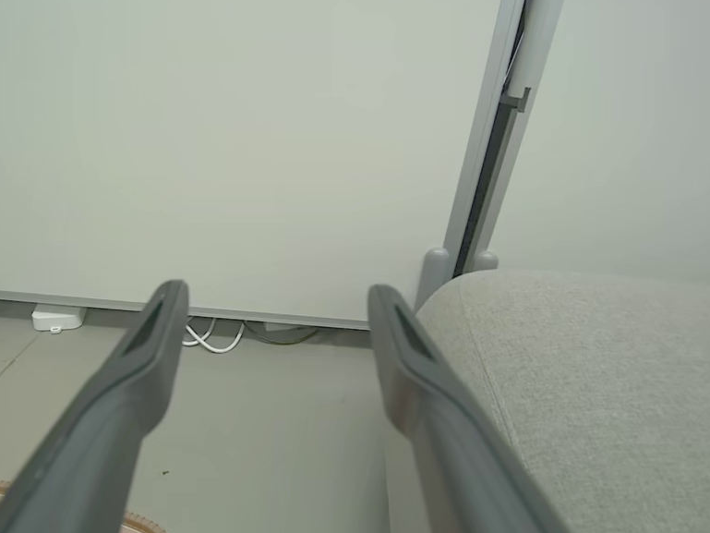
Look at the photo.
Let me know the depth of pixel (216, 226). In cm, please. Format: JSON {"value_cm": 73.8}
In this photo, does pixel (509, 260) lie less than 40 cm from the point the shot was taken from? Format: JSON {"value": false}
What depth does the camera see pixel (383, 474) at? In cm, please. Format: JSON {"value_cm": 65.8}
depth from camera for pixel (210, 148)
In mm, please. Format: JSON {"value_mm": 674}
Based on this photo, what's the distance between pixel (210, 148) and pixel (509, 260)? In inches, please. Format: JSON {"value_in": 20.5}
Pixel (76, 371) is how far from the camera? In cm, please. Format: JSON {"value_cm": 73.0}
